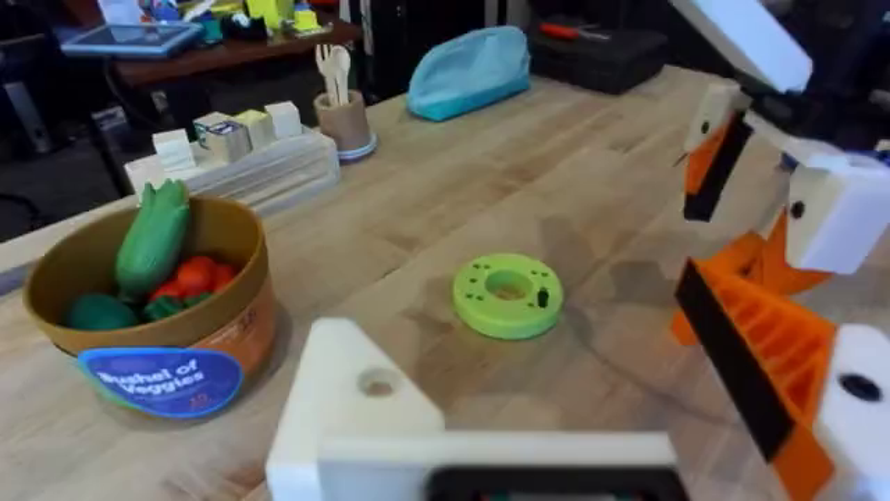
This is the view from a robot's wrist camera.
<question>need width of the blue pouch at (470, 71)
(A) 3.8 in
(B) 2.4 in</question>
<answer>A</answer>
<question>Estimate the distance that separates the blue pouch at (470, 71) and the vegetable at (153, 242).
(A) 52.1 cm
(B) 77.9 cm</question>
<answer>A</answer>
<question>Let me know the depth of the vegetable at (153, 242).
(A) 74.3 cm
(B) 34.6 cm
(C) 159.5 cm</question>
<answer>B</answer>
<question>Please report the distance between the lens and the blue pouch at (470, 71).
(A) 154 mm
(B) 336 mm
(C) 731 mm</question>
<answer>C</answer>
